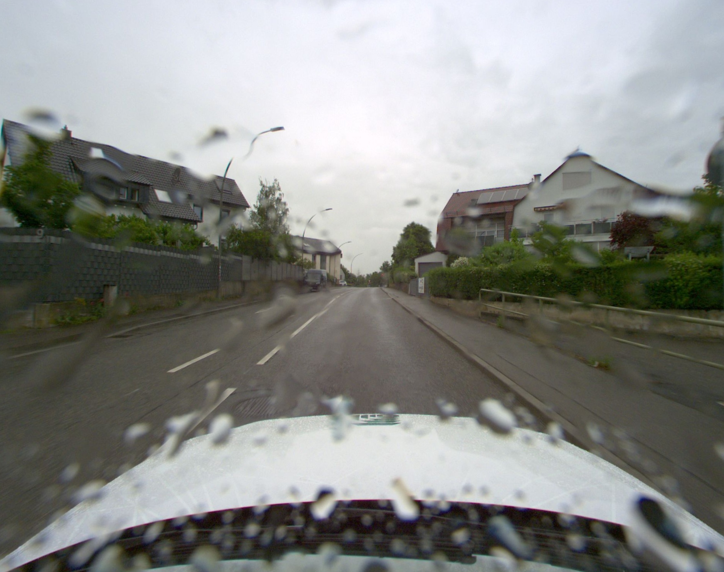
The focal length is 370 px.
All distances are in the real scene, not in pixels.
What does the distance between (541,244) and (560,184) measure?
8.82 m

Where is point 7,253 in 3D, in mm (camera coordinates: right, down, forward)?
(-9689, -880, 10247)

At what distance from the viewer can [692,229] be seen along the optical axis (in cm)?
1337

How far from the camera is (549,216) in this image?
29.9m

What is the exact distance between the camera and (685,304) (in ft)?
34.5

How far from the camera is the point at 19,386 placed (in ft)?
18.3

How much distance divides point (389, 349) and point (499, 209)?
30069mm

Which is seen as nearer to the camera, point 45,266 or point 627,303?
point 45,266

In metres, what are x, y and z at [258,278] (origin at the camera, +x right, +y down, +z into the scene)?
(-8.18, -0.64, 29.71)

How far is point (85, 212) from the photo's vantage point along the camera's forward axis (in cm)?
1361

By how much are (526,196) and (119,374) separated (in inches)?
1221

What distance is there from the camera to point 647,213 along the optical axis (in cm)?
2025

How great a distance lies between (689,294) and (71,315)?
1775cm

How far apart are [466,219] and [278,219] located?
2618 centimetres

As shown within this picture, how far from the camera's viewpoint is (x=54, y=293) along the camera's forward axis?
35.0 feet

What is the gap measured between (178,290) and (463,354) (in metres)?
14.8

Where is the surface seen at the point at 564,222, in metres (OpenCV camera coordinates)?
(15.86, -4.91, 28.97)

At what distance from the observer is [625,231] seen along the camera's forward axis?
21342 millimetres

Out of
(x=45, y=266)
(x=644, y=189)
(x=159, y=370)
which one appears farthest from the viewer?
(x=644, y=189)

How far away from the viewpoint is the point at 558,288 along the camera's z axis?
1222cm

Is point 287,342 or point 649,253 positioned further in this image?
point 649,253

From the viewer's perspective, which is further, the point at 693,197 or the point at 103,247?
the point at 693,197

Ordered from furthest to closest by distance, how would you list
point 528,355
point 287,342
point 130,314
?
point 130,314 > point 287,342 > point 528,355
